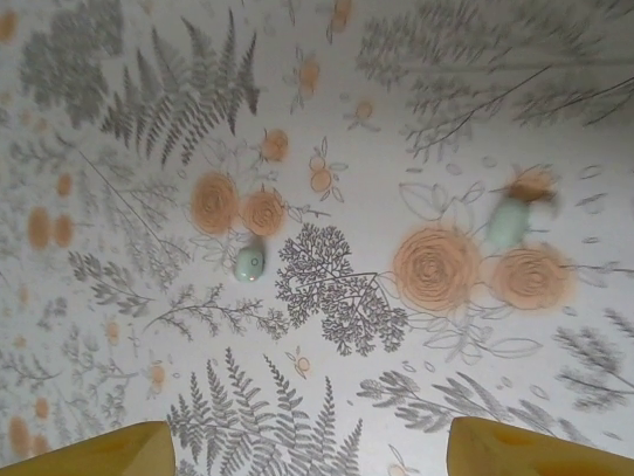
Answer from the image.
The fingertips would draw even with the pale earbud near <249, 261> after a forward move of 17.6 cm.
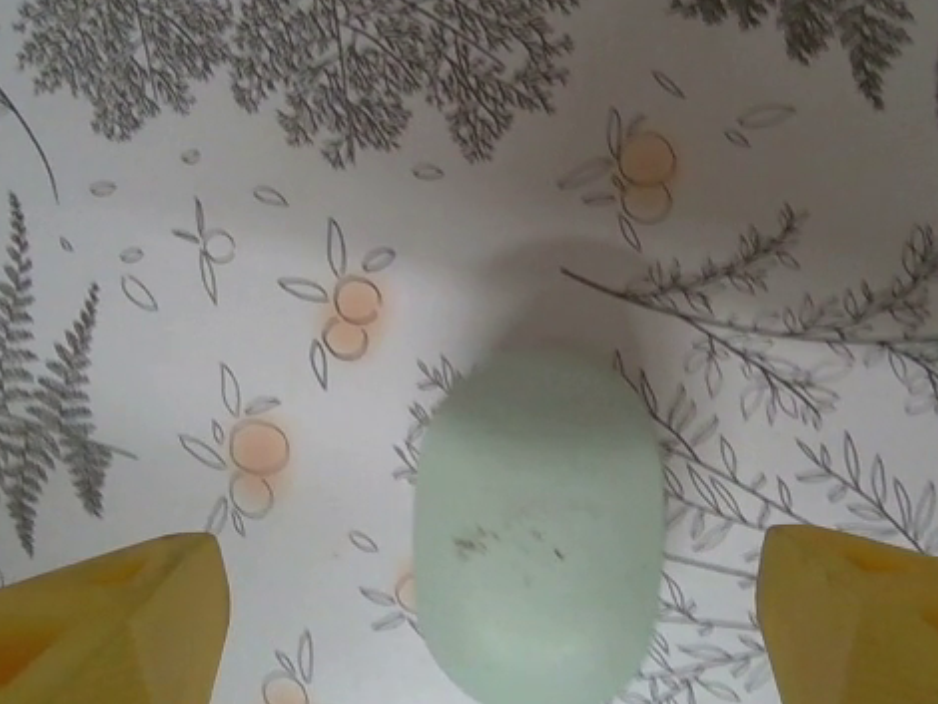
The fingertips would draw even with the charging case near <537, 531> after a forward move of 2.4 cm.
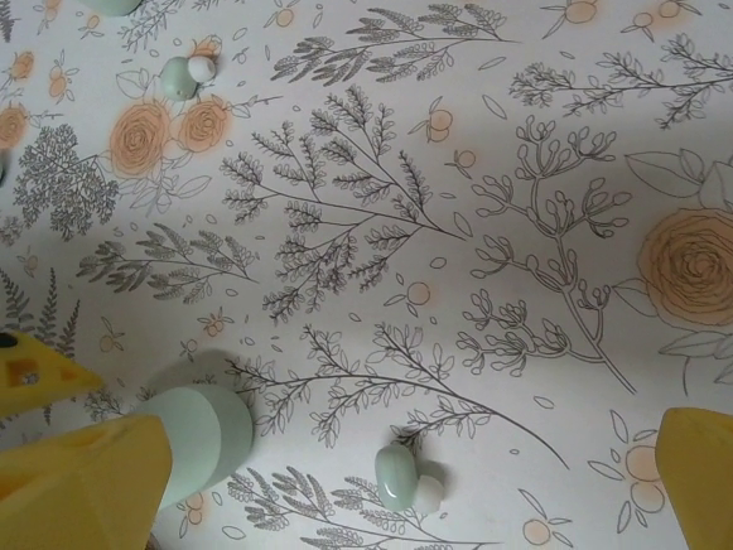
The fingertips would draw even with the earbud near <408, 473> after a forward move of 5.0 cm.
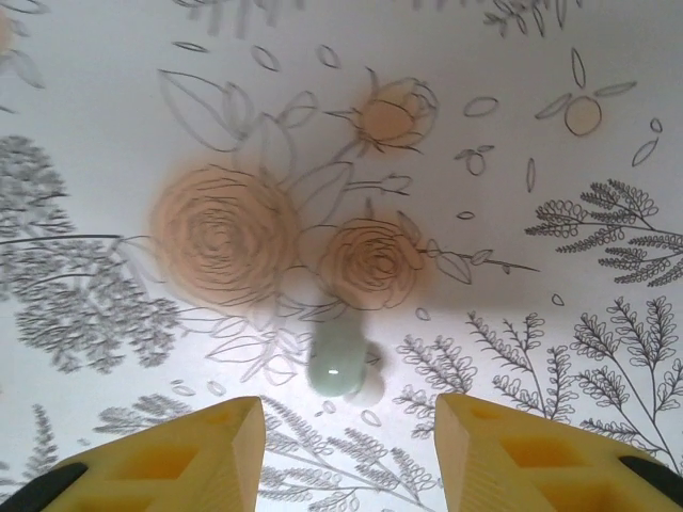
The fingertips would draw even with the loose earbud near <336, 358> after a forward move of 2.9 cm.
